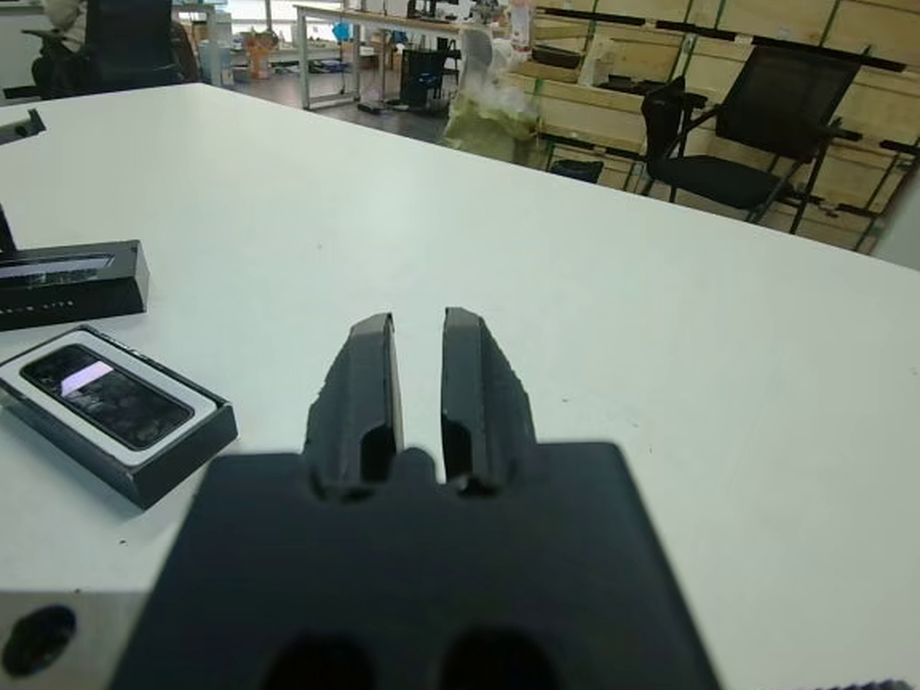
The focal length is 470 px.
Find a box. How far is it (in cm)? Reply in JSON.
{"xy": [144, 476], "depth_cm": 18.3}
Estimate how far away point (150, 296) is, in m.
0.311
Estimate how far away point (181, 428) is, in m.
0.197
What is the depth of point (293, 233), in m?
0.412
